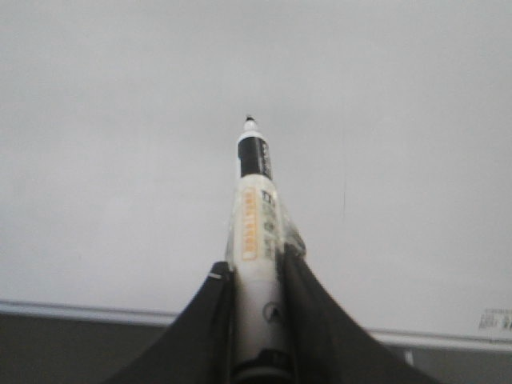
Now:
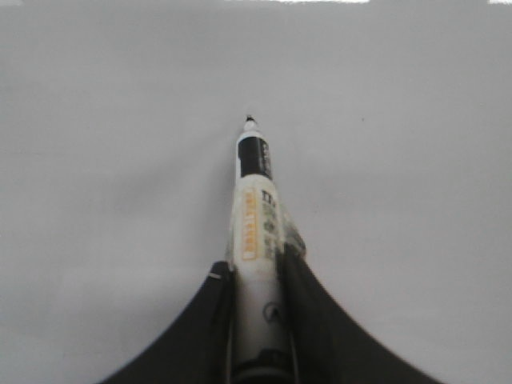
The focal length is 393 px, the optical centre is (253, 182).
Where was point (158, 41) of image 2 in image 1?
out of view
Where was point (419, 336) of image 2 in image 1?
[416, 181]
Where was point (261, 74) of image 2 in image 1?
out of view
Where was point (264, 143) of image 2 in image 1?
moved
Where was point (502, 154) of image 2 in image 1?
[486, 30]
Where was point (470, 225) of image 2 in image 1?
[460, 88]
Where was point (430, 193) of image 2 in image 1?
[431, 60]
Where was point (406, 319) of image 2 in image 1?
[407, 166]
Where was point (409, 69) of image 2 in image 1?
out of view
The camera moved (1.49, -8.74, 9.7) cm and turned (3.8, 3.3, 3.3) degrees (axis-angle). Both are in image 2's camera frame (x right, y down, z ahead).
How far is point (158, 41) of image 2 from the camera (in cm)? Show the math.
Same point in image 1: out of view, so can't triangulate
Depth ≈ 19.3 cm
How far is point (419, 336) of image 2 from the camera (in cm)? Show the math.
Same point in image 1: (416, 181)
Lens distortion: small
With the camera's turn undone = (416, 181) rotated by (-3.8, -3.3, -3.3) degrees = (391, 198)
Parallax in y = 198 - 336 = -138 px
Pixels from centre = 198 - 182 = 16 px
Depth = (focal length · move down - pixels from centre · move ahead) / parallax = (393 · (-8.74) - 16 · 9.7) / (-138) = (-3434.82 - 155.2) / (-138) = -3590.02 / (-138) = 26.0 cm
